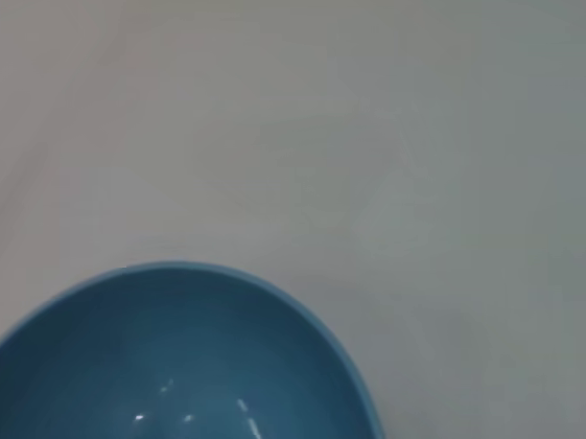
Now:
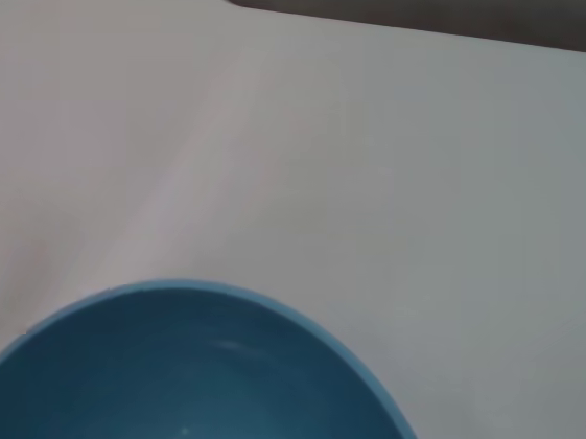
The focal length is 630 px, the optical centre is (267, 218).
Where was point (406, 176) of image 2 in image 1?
[256, 80]
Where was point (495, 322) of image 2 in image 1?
[339, 209]
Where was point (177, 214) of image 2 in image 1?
[33, 150]
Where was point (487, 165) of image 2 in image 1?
[331, 58]
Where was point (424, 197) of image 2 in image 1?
[273, 98]
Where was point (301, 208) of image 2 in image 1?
[155, 126]
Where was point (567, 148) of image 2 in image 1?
[406, 31]
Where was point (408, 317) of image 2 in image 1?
[260, 217]
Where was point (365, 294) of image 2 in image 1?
[219, 201]
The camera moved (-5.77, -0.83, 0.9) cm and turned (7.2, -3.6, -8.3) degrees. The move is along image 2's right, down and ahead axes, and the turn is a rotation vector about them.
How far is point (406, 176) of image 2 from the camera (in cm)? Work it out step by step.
Same point in image 1: (256, 80)
Lens distortion: small
With the camera's turn undone = (256, 80) rotated by (-7.2, 3.6, 8.3) degrees = (309, 163)
Shift in x = 309 - 406 = -97 px
Pixels from centre = 309 - 267 = 42 px
Depth = (focal length * move right - pixels from centre * move ahead) / shift = (630 * (-5.77) - 42 * 0.9) / (-97) = (-3635.1 - 37.8) / (-97) = -3672.9 / (-97) = 37.9 cm
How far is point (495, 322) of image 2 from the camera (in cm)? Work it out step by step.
Same point in image 1: (339, 209)
Lens distortion: small
With the camera's turn undone = (339, 209) rotated by (-7.2, 3.6, 8.3) degrees = (375, 302)
Shift in x = 375 - 495 = -120 px
Pixels from centre = 375 - 267 = 108 px
Depth = (focal length * move right - pixels from centre * move ahead) / shift = (630 * (-5.77) - 108 * 0.9) / (-120) = (-3635.1 - 97.2) / (-120) = -3732.3 / (-120) = 31.1 cm
